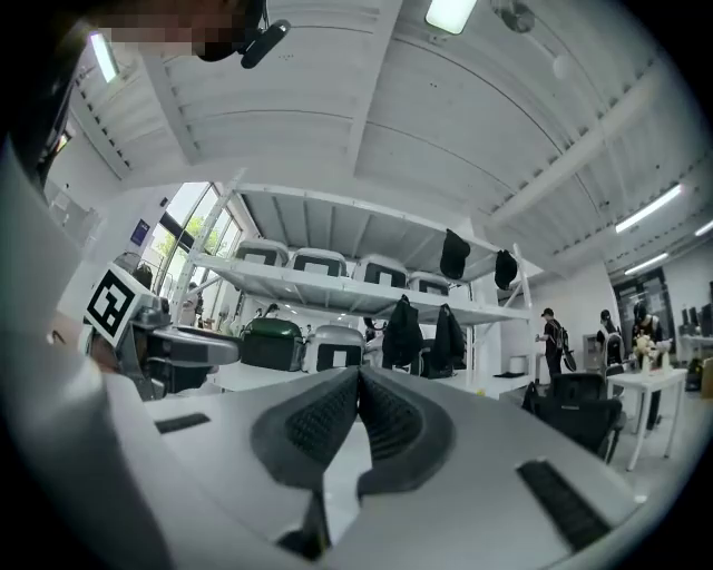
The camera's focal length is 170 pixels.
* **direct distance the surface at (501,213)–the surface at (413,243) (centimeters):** 169.8
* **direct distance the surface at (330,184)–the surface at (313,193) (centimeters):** 104.0
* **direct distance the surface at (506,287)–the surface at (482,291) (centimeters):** 61.3
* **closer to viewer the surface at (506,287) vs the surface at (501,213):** surface at (506,287)
